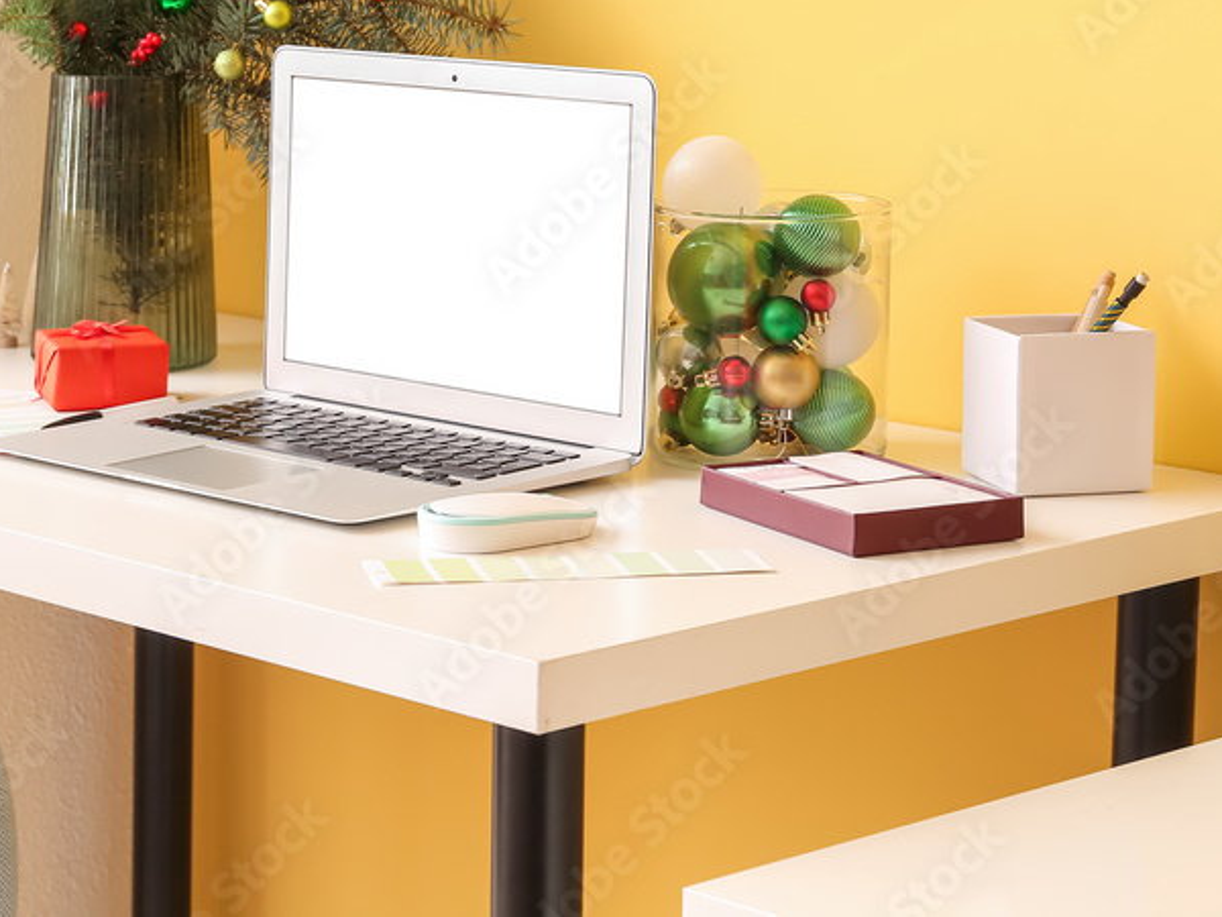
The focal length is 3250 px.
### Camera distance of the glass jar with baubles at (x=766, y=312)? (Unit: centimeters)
190.4 cm

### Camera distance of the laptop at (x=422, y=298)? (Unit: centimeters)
199.8 cm

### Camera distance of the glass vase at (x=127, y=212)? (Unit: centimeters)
220.2 cm

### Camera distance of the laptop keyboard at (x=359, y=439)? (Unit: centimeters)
194.5 cm

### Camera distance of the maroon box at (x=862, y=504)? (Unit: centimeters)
173.6 cm

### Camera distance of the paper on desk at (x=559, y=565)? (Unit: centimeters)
170.3 cm

